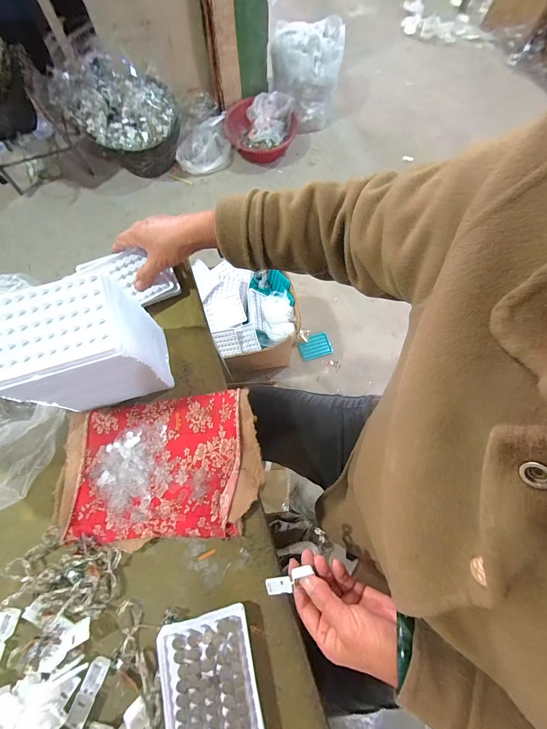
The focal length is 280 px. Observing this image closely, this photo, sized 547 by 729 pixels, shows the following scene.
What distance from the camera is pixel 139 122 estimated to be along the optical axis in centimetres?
116.6

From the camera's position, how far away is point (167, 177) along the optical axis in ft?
4.48

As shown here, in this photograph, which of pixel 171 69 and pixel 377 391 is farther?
pixel 171 69

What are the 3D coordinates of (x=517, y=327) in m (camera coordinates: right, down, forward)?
(0.127, -0.019, 0.146)

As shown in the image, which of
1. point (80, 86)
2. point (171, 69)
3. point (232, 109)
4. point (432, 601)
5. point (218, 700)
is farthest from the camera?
point (232, 109)

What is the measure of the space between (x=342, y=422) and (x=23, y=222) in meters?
1.66

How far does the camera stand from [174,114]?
3.839 ft

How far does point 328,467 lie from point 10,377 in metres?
0.42

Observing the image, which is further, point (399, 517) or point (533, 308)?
point (399, 517)

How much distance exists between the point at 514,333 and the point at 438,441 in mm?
77

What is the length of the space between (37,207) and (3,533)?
5.044ft

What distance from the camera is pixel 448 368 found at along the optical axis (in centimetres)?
17.1

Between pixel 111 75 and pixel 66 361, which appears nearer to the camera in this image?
pixel 66 361

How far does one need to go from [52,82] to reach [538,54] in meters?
2.40

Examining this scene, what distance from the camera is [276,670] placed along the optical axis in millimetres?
309

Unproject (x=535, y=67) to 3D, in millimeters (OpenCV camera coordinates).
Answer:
(1439, -1634, 1547)

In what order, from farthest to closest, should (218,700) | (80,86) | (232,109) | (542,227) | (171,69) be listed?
1. (232,109)
2. (171,69)
3. (80,86)
4. (218,700)
5. (542,227)

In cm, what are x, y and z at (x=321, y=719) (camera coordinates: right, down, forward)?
(5.1, 37.8, 29.9)

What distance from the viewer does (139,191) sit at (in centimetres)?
134.0

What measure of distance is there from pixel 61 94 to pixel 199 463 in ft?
4.98

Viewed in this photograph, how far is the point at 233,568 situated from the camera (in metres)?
0.34

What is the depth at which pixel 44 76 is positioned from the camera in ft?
3.33

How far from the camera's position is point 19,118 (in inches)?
43.00
